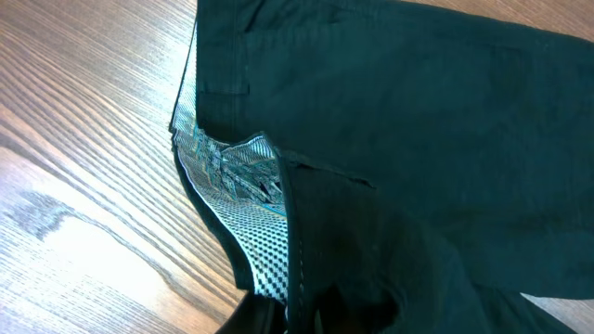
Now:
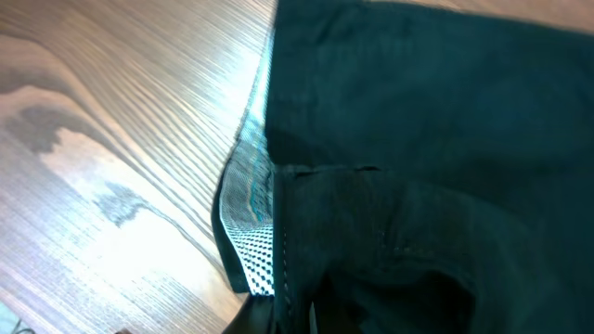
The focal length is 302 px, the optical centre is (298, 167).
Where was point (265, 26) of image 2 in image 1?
[192, 14]
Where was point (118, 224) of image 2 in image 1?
[39, 236]
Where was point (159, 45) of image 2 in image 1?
[70, 36]
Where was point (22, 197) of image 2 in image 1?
out of view
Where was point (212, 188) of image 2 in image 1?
[145, 188]
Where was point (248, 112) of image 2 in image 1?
[179, 105]
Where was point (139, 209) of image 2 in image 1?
[64, 217]
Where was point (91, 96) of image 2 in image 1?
out of view
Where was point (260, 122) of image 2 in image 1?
[192, 114]
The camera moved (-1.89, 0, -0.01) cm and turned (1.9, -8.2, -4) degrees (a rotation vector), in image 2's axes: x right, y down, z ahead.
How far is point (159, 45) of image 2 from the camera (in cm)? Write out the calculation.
Match in image 1: (70, 36)
Lens distortion: small
Corrected for the turn = (70, 36) rotated by (-1.9, 8.2, 4) degrees = (142, 46)
Parallax in x = 142 - 159 = -17 px
Pixels from centre = 142 - 298 = -156 px
Depth = (focal length · move right - pixels from centre · move ahead) / parallax = (302 · (-1.89) - (-156) · (-0.01)) / (-17) = (-570.78 - 1.56) / (-17) = -572.34 / (-17) = 33.7 cm
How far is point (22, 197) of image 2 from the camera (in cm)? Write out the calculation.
Match in image 1: out of view, so can't triangulate
Depth by eye ≈ 32.9 cm
